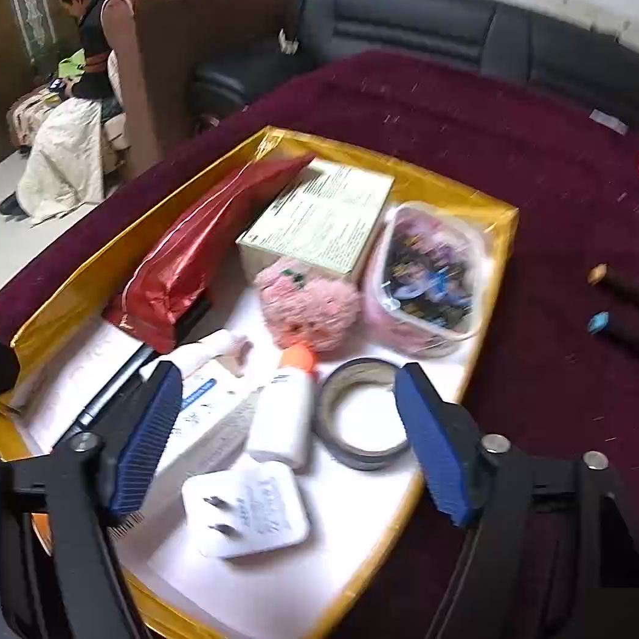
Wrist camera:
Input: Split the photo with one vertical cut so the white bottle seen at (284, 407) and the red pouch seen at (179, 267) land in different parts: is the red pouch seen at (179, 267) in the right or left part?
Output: left
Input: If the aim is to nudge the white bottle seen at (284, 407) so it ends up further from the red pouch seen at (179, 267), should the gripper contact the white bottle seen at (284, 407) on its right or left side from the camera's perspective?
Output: left
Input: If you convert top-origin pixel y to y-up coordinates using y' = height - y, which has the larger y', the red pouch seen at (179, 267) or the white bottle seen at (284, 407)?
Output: the red pouch
